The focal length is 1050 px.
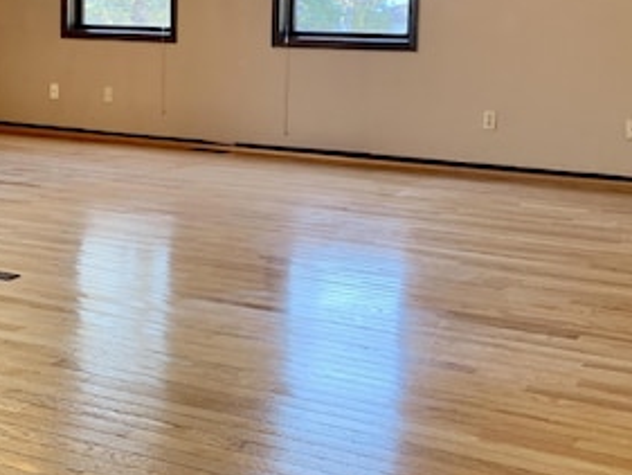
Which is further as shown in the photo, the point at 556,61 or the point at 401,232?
the point at 556,61

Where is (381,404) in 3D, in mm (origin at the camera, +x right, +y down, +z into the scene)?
(164, 420, 2724)

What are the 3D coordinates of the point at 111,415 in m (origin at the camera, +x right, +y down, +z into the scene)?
(-0.50, 0.43, 2.57)

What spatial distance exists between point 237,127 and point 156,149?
619 millimetres

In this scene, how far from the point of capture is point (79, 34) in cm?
802

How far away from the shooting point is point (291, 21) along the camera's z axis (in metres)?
7.30

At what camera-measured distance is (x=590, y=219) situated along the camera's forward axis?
211 inches

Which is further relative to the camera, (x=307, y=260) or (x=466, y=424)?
(x=307, y=260)

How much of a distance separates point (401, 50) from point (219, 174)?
150 centimetres

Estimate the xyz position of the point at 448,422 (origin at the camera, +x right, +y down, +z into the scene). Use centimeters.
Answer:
(32, 44, 261)

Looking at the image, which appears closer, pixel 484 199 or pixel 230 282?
pixel 230 282

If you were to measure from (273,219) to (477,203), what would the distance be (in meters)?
1.25

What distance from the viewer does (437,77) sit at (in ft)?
22.4

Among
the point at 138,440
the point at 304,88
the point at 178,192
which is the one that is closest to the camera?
the point at 138,440

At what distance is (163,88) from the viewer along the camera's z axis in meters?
7.77

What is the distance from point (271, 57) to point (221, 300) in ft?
13.1

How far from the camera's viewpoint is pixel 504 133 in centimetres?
670

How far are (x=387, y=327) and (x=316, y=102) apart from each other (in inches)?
159

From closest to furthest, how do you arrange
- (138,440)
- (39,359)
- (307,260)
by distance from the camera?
(138,440)
(39,359)
(307,260)

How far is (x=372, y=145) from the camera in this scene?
7.12m

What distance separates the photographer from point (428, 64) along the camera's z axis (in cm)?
682

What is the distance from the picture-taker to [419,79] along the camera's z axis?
687 centimetres

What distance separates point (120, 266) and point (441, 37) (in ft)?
11.3
